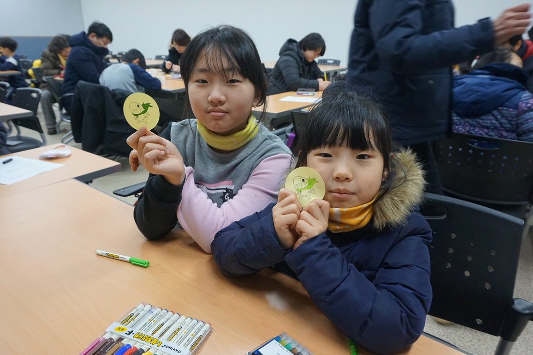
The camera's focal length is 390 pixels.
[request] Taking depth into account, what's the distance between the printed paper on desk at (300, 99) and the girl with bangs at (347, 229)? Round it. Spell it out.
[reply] one hundred eighty-six centimetres
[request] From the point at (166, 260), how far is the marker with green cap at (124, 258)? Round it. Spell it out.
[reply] eight centimetres
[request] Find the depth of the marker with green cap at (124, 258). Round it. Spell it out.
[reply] seventy-nine centimetres
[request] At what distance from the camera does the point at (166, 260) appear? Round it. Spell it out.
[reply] eighty centimetres
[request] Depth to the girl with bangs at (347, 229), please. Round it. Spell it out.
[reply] seventy centimetres
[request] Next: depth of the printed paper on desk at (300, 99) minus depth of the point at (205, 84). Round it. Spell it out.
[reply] one hundred sixty-four centimetres
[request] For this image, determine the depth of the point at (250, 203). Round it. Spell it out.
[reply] eighty-four centimetres
